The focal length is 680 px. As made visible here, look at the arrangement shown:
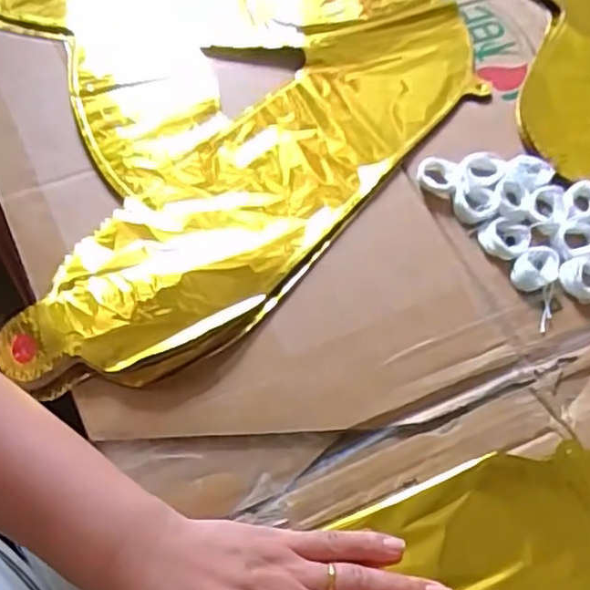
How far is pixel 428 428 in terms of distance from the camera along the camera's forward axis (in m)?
0.381

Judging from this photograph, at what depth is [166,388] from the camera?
1.240 feet

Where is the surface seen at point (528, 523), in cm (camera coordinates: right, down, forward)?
(12.1, 12.0, 34.3)

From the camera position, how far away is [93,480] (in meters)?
0.302

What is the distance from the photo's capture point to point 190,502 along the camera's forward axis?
0.348 m

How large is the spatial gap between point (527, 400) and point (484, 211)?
0.133 meters

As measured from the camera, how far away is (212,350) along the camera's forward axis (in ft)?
1.254

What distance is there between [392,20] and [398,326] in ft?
0.867

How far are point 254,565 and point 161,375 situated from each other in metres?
0.126

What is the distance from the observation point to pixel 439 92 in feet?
1.730

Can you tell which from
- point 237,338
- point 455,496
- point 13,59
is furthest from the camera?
point 13,59

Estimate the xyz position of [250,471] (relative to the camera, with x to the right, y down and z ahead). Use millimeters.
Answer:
(-25, 98, 360)

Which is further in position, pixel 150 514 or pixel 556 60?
pixel 556 60

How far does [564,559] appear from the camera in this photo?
33.6 centimetres

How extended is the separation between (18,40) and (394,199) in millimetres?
302

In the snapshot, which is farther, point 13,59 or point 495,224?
point 13,59

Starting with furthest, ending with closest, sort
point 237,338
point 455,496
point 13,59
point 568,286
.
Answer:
point 13,59, point 568,286, point 237,338, point 455,496

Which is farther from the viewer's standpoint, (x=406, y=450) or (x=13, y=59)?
(x=13, y=59)

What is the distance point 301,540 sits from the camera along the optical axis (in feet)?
1.049

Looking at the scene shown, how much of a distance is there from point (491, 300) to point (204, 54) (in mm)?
275

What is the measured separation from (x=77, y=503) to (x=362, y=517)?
14.5cm

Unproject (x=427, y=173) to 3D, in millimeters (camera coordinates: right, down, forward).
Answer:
(86, -74, 479)

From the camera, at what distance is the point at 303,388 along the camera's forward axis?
38.7 cm
